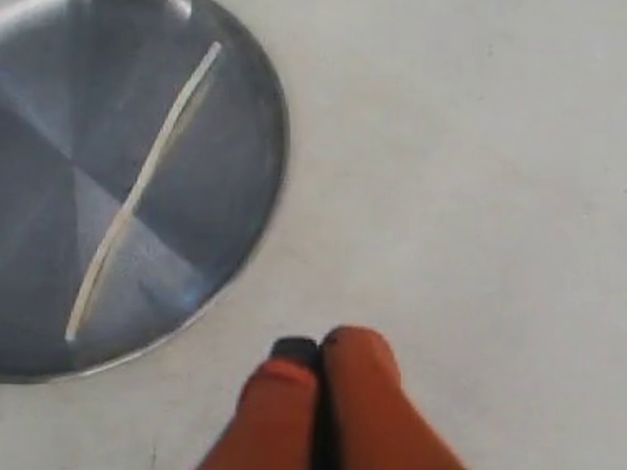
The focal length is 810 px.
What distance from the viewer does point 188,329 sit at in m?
0.439

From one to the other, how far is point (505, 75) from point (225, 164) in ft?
0.581

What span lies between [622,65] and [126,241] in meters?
0.309

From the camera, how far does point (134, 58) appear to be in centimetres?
50.5

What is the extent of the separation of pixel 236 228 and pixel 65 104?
140 millimetres

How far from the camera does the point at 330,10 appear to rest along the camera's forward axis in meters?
0.515

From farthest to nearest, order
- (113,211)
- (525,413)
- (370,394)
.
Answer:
(113,211) → (525,413) → (370,394)

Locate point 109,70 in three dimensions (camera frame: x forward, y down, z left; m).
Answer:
(0.503, -0.103, 0.127)

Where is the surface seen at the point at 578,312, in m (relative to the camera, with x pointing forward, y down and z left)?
(0.427, 0.040, -0.137)

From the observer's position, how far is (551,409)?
41.0 centimetres

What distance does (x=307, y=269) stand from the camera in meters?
0.447

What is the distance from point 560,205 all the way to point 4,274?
1.017 feet

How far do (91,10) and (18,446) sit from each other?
26.9 cm

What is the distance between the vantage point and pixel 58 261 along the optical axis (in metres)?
0.456

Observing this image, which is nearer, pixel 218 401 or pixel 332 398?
pixel 332 398

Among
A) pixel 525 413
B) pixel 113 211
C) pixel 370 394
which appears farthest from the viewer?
pixel 113 211

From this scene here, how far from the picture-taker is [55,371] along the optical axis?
42.9 centimetres

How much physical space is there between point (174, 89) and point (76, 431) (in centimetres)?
20.4

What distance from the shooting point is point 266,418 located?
93 millimetres

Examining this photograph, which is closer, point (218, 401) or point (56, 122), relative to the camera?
point (218, 401)

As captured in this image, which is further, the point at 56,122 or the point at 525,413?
the point at 56,122

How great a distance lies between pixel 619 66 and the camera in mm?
482

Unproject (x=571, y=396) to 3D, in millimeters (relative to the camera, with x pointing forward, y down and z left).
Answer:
(411, 80, -128)
